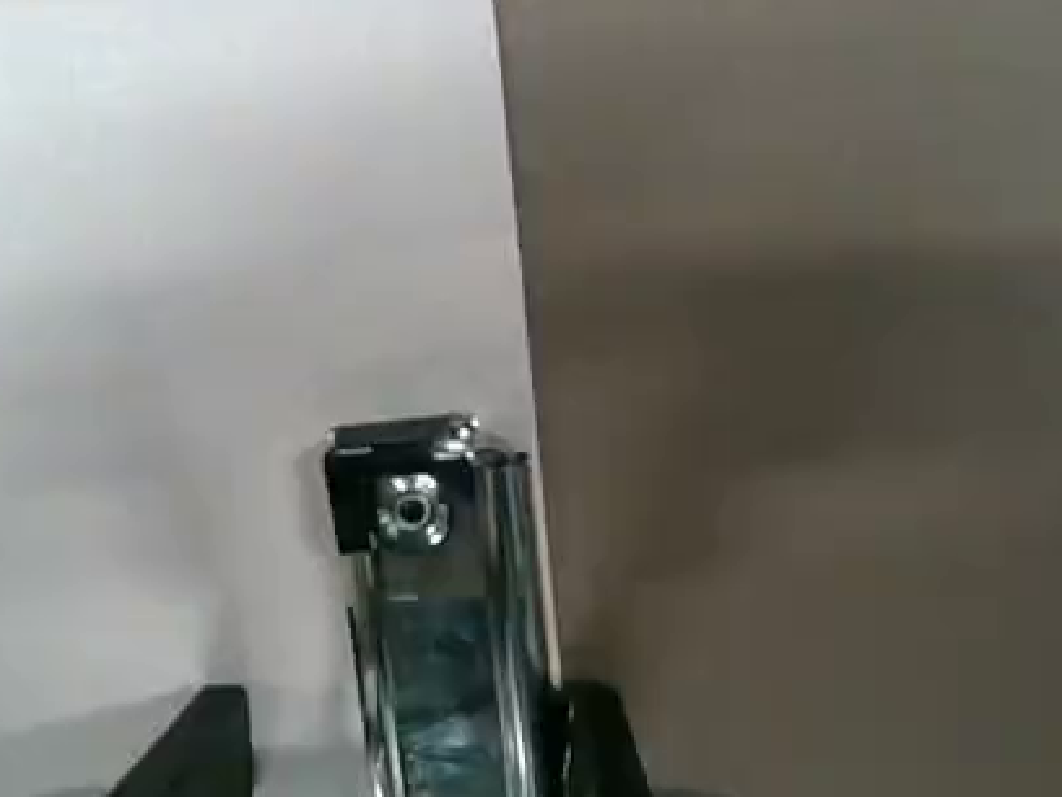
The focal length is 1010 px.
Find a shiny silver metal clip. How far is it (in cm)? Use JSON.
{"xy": [434, 499], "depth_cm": 13.6}
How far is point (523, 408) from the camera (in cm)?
13.9
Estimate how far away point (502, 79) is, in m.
0.130
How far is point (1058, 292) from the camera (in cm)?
13.5
